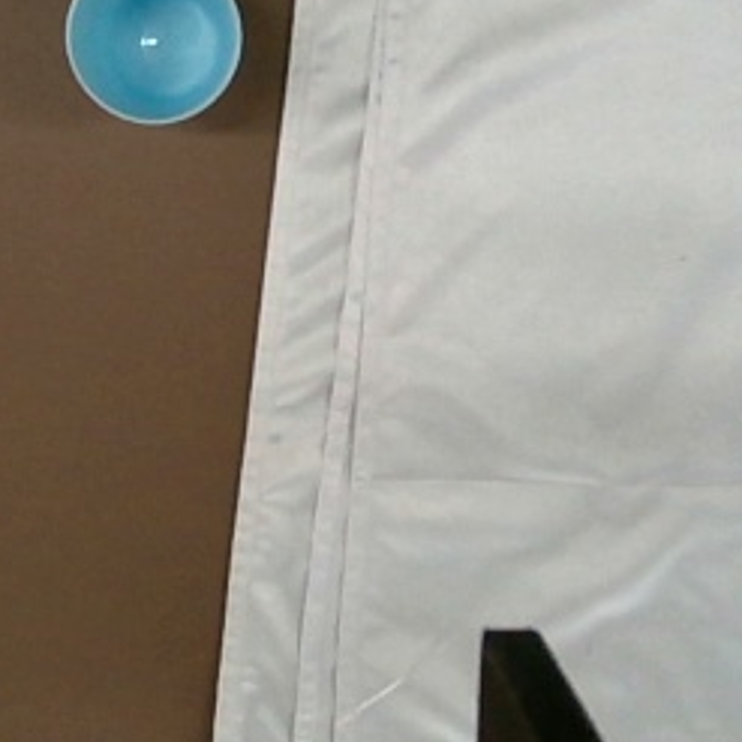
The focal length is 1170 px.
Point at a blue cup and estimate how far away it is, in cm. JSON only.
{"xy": [154, 34], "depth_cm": 58.6}
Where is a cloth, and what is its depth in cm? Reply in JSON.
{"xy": [716, 319], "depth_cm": 59.7}
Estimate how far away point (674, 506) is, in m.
0.608
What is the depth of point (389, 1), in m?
0.582
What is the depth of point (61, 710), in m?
0.631
